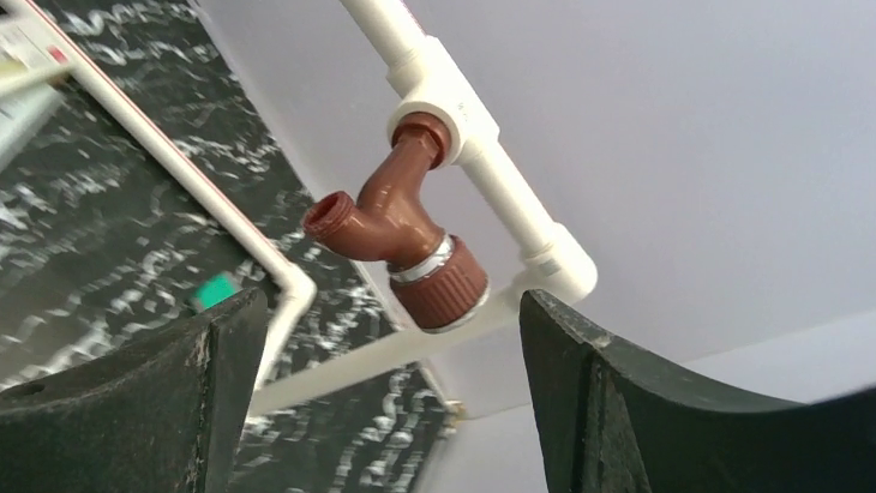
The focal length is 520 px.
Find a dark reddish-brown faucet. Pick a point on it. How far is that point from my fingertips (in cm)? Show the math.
Where the fingertips would meet: at (391, 297), depth ≈ 14.9 cm
Dark reddish-brown faucet: at (381, 229), depth ≈ 19.0 cm
Forward = object depth − fingertip depth = 19.0 − 14.9 = 4.1 cm
Right of the fingertips ≈ -0.6 cm
Down from the fingertips ≈ -2.0 cm
Straight-line distance = √(forward² + right² + down²) = √(4.1² + (-0.6)² + (-2.0)²) = 4.6 cm
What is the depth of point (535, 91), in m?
0.652
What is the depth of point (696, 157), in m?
0.616
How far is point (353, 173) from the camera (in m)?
0.772
